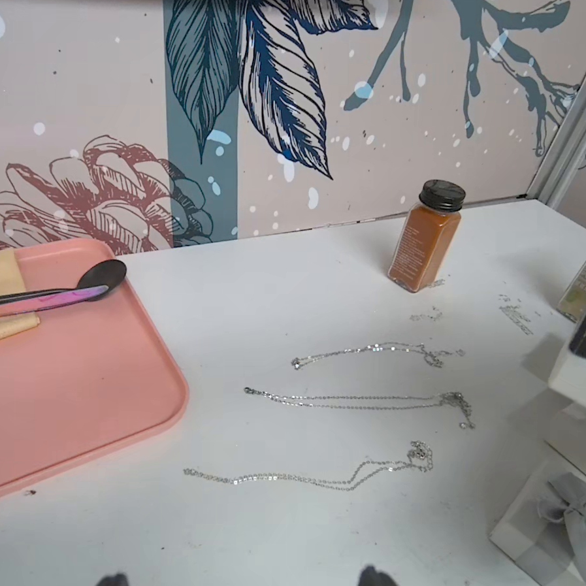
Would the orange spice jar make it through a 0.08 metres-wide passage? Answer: yep
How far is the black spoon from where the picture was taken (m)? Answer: 0.440 metres or so.
